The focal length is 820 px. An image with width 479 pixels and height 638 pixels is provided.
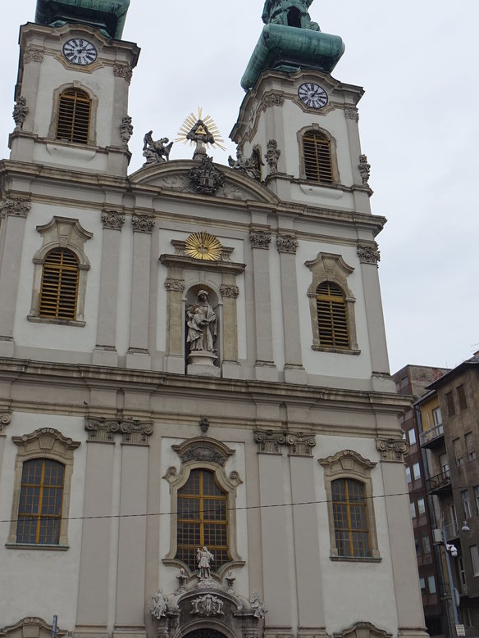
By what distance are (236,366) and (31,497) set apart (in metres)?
8.37

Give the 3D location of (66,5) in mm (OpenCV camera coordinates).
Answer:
(-7350, -13392, 34221)

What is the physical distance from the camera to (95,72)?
32.5 metres

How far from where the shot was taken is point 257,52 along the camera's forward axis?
39.0 m

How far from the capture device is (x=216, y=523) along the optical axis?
26.1m

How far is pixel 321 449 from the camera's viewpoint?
2820 centimetres

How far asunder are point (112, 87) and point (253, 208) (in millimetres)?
7575

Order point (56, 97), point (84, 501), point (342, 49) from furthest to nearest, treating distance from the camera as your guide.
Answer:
point (342, 49), point (56, 97), point (84, 501)

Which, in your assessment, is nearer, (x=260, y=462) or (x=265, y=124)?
(x=260, y=462)

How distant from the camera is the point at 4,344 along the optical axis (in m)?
25.8

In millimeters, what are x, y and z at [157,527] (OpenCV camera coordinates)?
(-2514, 6396, 25138)

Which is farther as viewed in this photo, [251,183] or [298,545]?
[251,183]

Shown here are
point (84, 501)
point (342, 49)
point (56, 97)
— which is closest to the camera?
point (84, 501)

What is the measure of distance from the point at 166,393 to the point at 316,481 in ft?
19.1

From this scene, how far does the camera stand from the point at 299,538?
26.4 metres

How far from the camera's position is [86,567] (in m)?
23.7

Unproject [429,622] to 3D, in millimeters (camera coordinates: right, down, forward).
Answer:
(11956, 19160, 52817)

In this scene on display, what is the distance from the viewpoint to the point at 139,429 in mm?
25966

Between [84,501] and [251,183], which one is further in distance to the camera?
[251,183]

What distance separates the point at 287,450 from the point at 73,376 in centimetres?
758

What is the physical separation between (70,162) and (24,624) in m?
16.3

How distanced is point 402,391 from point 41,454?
40655 millimetres

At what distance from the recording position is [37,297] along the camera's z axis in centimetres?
2719
